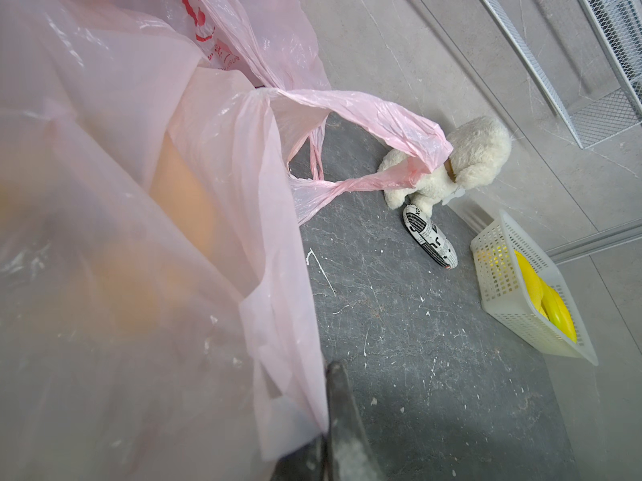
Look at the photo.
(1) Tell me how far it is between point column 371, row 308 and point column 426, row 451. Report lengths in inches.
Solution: 7.1 in
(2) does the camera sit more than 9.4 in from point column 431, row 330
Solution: yes
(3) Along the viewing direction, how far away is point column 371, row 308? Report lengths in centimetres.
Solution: 40.0 cm from the camera.
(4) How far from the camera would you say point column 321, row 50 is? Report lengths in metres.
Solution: 0.549 m.
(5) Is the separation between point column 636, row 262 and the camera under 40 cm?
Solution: no
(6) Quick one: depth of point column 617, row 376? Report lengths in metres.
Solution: 0.644 m, roughly.
